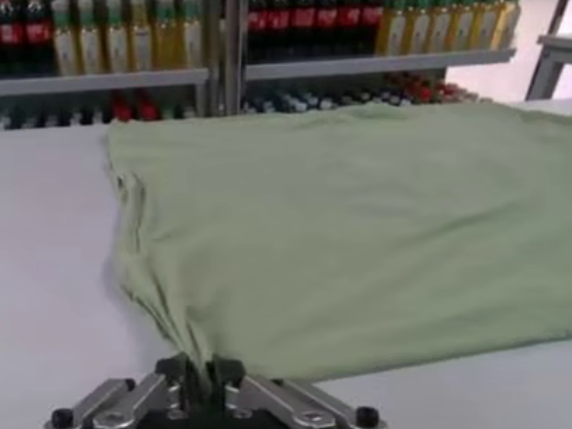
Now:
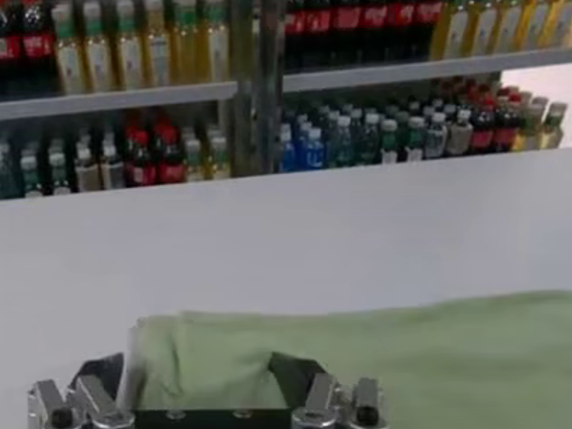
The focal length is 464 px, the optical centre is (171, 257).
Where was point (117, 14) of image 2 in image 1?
[106, 7]
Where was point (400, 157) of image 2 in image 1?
hidden
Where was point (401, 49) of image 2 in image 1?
[350, 46]
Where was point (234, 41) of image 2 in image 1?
[208, 35]
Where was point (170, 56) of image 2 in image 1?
[151, 45]
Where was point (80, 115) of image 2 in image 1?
[73, 95]
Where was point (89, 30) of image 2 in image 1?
[82, 20]
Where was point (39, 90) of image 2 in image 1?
[39, 71]
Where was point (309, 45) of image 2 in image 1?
[271, 40]
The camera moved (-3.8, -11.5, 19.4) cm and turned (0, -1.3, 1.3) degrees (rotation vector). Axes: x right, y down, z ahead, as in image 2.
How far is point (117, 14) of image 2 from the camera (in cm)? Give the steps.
In image 1: (106, 7)
Lens distortion: small
With the camera's turn undone = (106, 7) rotated by (0, 1.3, -1.3) degrees = (111, 9)
Disparity in x = 111 - 117 = -6 px, too small to triangulate
Depth by eye ≈ 110.3 cm
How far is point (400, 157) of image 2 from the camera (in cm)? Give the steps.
In image 1: hidden, so can't triangulate
Depth by eye ≈ 134.4 cm
